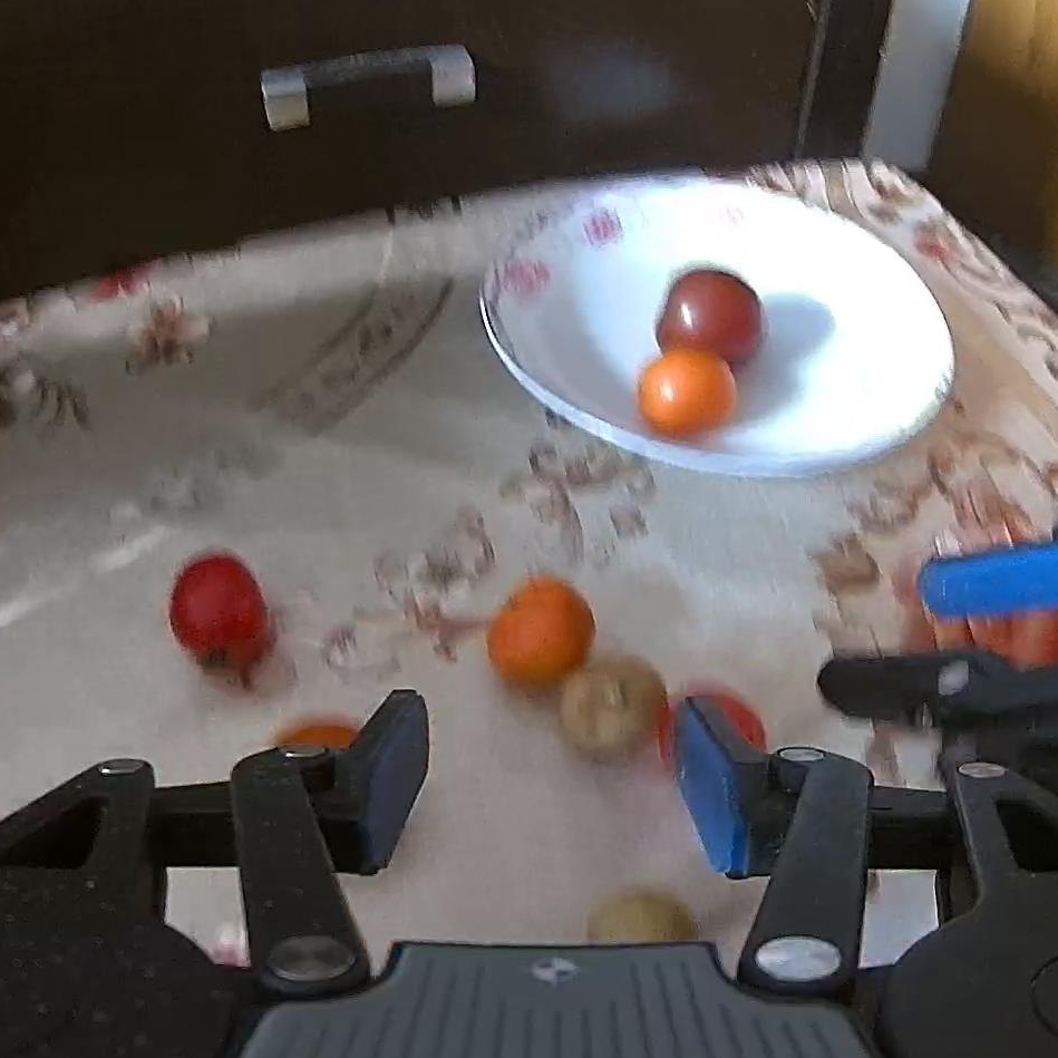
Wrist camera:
I'd like to know the width of the orange fruit at [542, 632]. Give it in metres.

0.027

Give me the depth of the white flowered plate. Give it in metres.

0.320

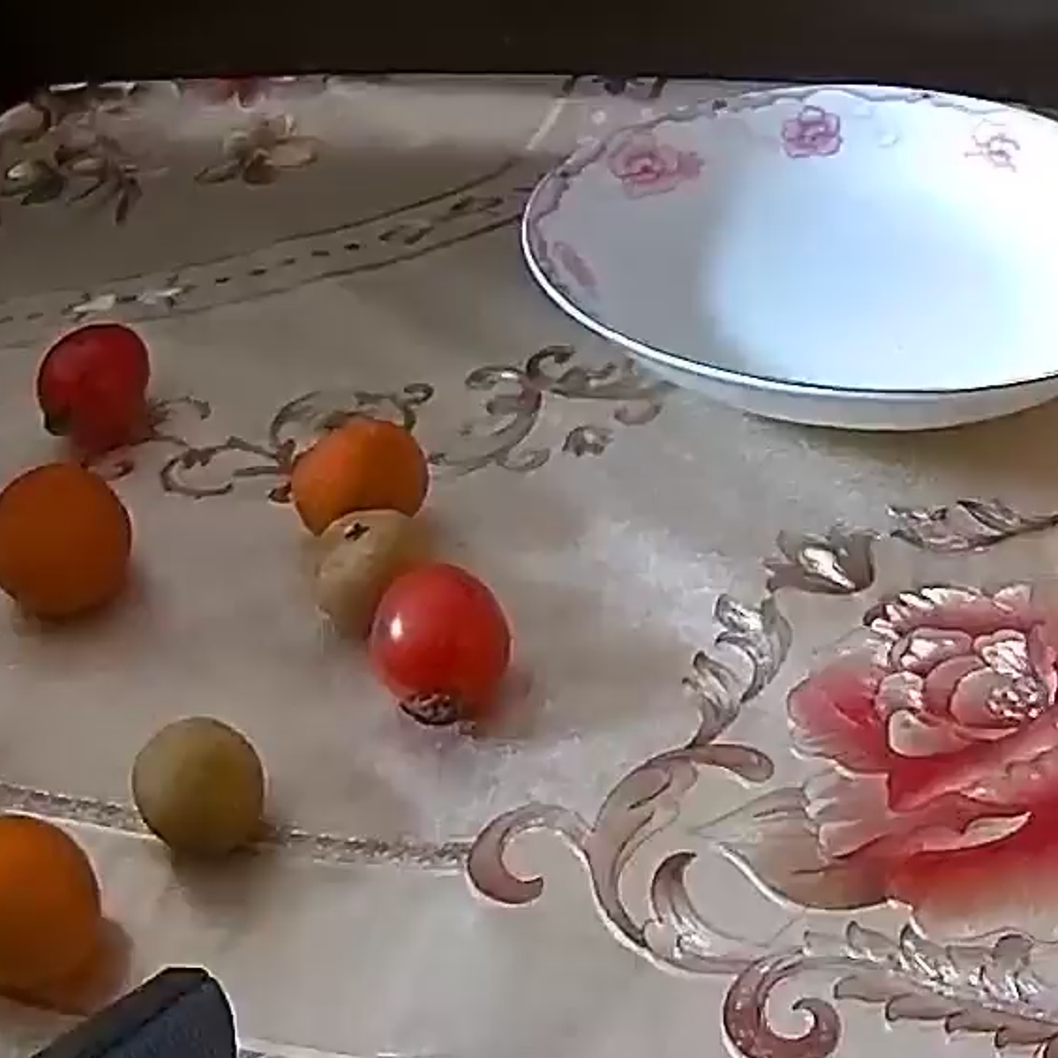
I'd like to know the width of the red fruit at [440, 634]. Give it in metres.

0.028

Give me the depth of the white plate. Give it in metres.

0.407

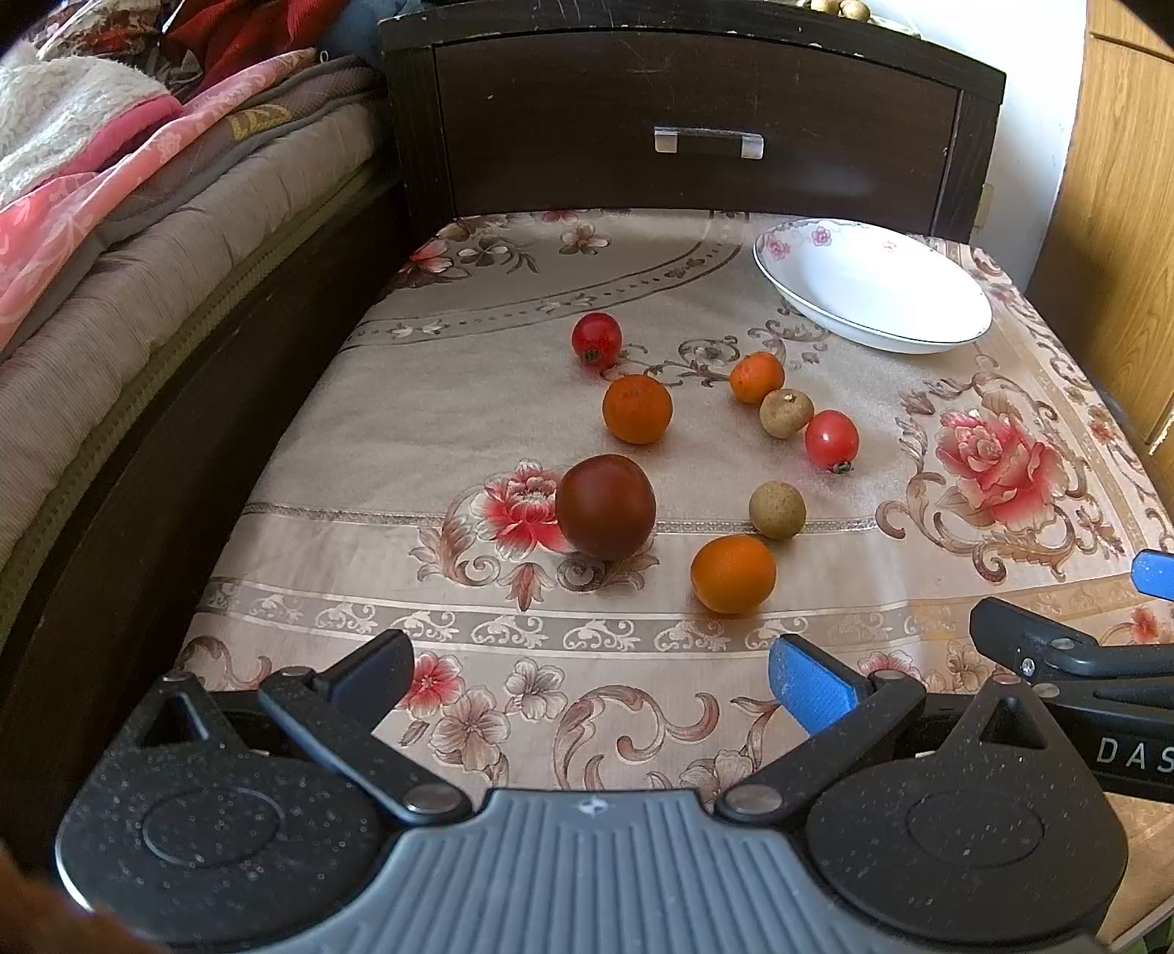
I'd like to know the width of the brownish little round fruit at [605, 501]. Give it in metres.

0.040

Give me the depth of the dark red tomato at [596, 339]. Give it in metres.

0.305

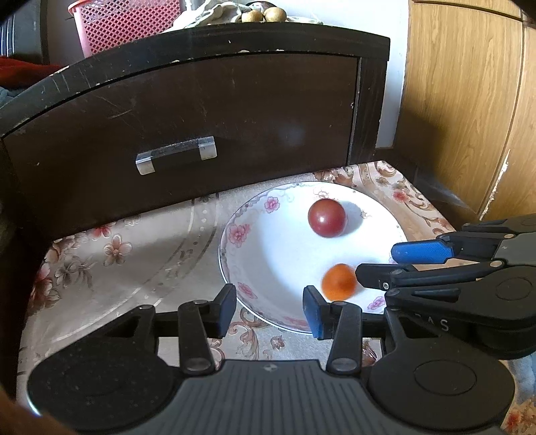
I'd like to know the width of the dark red round fruit. Give it in metres.

0.040

Give me the depth of the white flowered plate. Give it in metres.

0.259

